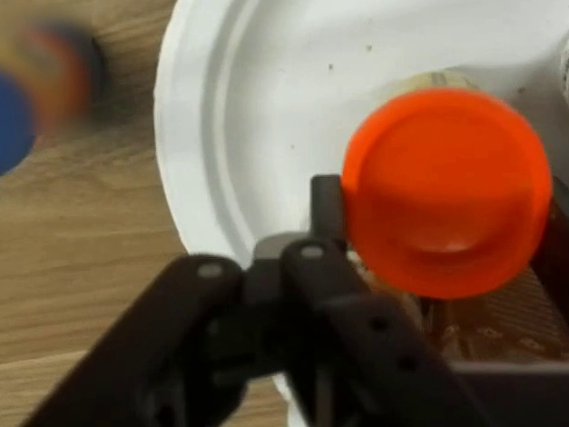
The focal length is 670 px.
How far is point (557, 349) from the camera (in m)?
0.17
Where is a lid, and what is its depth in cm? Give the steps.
Position in the image: (445, 168)
Opposite edges: (446, 88), (446, 298)
Span in pixels = 298 - 88 = 210 px
True span ≈ 5.0 cm
Depth = focal length * true span / span in pixels = 670 * 5.0 / 210 = 16.0 cm
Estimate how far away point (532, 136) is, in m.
0.15
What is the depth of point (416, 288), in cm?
15.8
